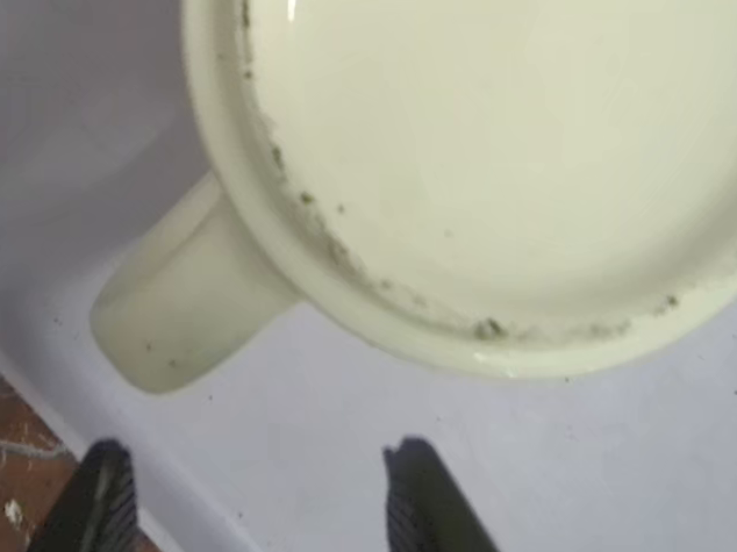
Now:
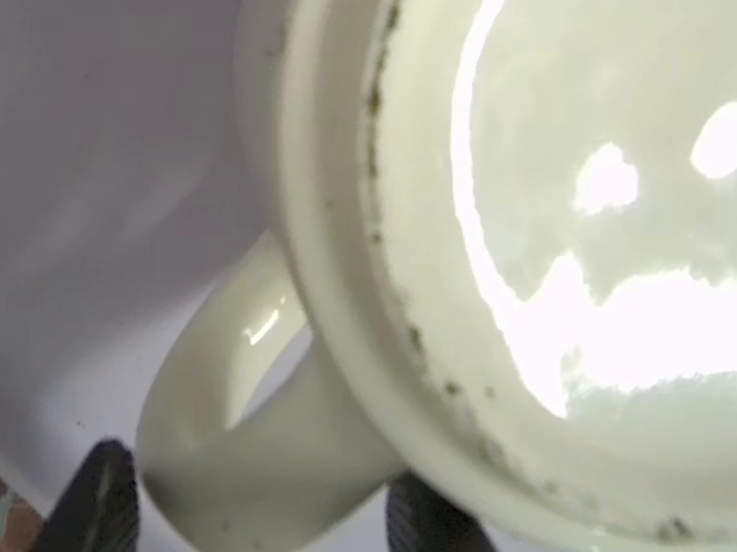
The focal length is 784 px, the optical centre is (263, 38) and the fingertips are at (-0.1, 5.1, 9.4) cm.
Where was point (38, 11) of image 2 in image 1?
out of view
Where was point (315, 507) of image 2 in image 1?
[226, 320]
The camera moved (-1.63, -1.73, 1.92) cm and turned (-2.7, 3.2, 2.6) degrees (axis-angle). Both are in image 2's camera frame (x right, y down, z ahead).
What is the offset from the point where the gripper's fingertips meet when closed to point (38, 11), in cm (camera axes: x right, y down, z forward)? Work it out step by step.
Match in image 1: out of view, so can't triangulate
Depth by eye: about 14.4 cm
Right of the camera = (x - centre x) * depth / focal length = (38 - 263) * 14.4 / 784 = -4.1 cm
Down from the camera = (y - centre y) * depth / focal length = (11 - 38) * 14.4 / 784 = -0.5 cm
Offset = (right, down, depth) - fingertips = (-4.1, -0.5, 14.4) - (-0.1, 5.1, 9.4) = (-4.0, -5.6, 5.0) cm
Would closing now pinch that exact spot? no
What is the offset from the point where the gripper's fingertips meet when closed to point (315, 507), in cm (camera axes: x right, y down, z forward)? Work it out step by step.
Match in image 1: (226, 320)
Lens distortion: small
With the camera's turn undone = (226, 320) rotated by (2.7, -3.2, -2.6) degrees = (195, 282)
Disparity in y = 282 - 507 = -225 px
Pixels from centre = 282 - 38 = 244 px
Depth = (focal length * move down - pixels from centre * move ahead) / disparity = (784 * (-1.73) - 244 * 1.92) / (-225) = (-1356.32 - 468.48) / (-225) = -1824.8 / (-225) = 8.1 cm
Right of the camera: about 0.5 cm
Down from the camera: about 4.5 cm
Offset = (right, down, depth) - fingertips = (0.5, 4.5, 8.1) - (-0.1, 5.1, 9.4) = (0.6, -0.6, -1.3) cm
Would closing now pinch that exact spot? maybe
